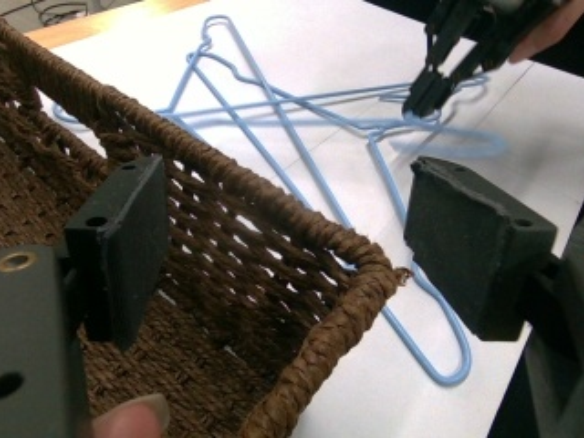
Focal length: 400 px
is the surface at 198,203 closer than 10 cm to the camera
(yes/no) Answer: No
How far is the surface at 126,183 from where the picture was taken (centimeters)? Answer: 9.1 cm
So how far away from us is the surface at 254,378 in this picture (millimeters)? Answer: 204 mm
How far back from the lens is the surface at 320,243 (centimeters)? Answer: 12.8 cm
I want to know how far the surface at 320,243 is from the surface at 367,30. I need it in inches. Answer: 19.5 in
